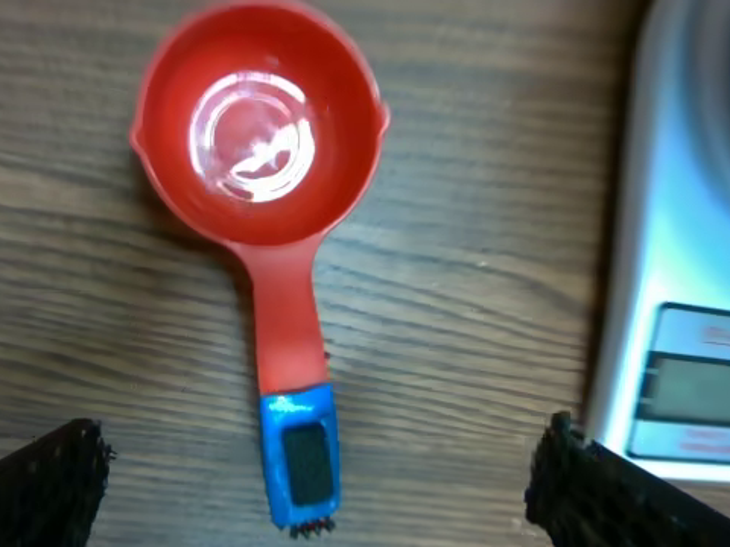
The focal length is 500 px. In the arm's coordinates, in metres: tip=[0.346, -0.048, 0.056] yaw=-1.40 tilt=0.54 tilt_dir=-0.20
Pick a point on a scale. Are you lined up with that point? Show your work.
Scale: at (703, 380)
Going straight down, the gripper lands at: (291, 398)
Error right in the image ≈ 0.145 m
Error up in the image ≈ 0.001 m
Image right, in the arm's axes = (cos(yaw), sin(yaw)) = (cos(-1.40), sin(-1.40)) = (0.170, -0.985)
Image up, in the arm's axes = (-sin(yaw), cos(yaw)) = (0.985, 0.170)
Move = error right × image right + error up × image up = 0.145 × (0.170, -0.985) + 0.001 × (0.985, 0.170) = (0.026, -0.143) m
Goal = tip + move = (0.346, -0.048) + (0.026, -0.143) = (0.372, -0.191) m
Distance to move = √(0.026² + (-0.143)²) = 0.145 m
Lined up (within 0.02 m)? 0.145 ≥ 0.02, so no
